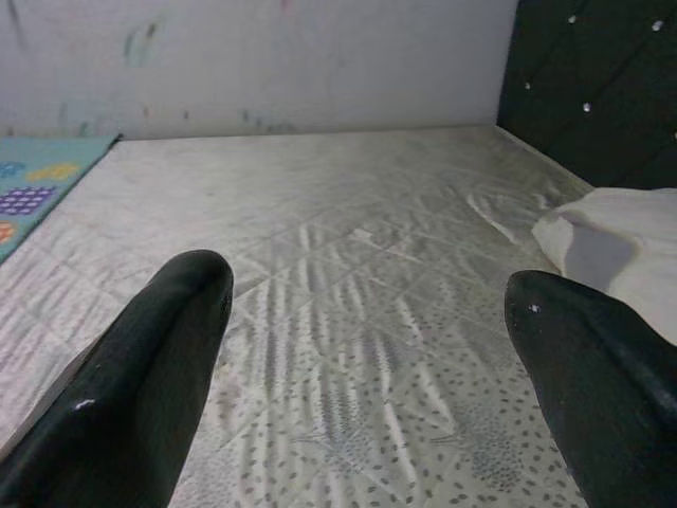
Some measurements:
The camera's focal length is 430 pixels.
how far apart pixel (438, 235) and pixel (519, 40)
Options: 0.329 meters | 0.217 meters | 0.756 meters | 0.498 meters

0.756 meters

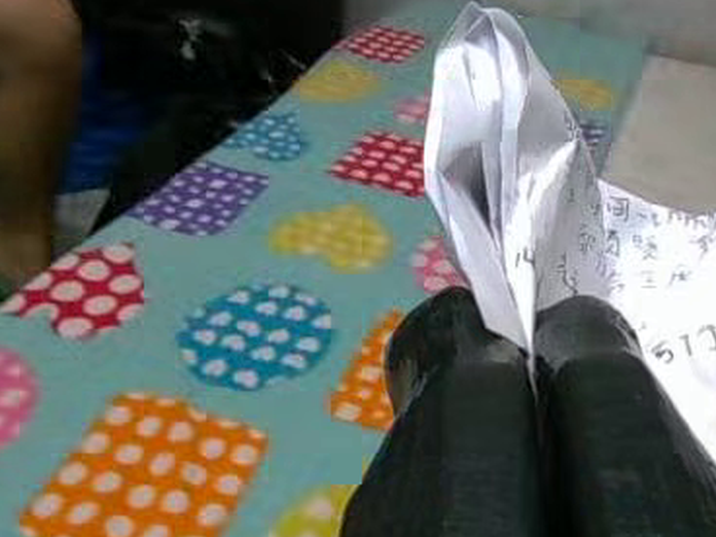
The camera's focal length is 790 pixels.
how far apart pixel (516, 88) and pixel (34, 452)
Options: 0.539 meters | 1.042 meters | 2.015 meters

0.539 meters

